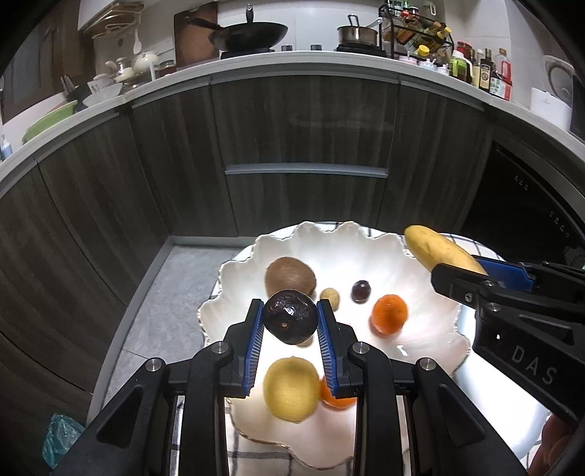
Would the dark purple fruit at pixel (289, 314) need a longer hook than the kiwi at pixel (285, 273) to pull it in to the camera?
no
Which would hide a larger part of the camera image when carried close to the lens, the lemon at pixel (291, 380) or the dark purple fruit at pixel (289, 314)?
the lemon
